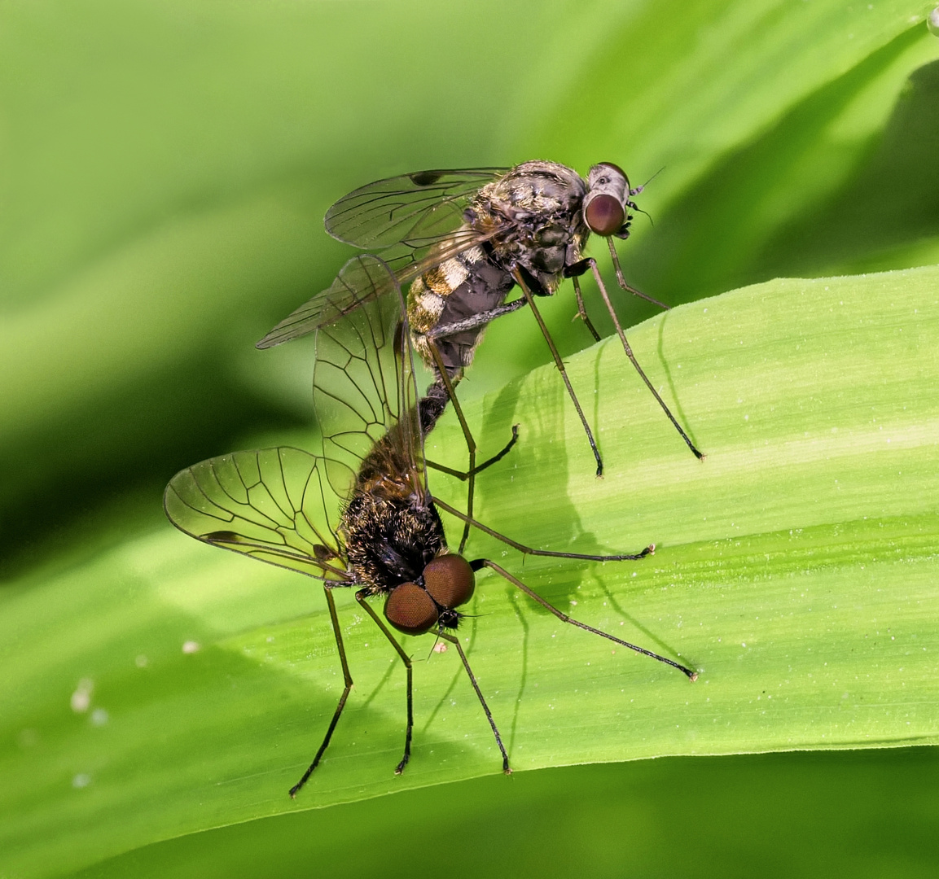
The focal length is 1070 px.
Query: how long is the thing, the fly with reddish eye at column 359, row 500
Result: 12 millimeters
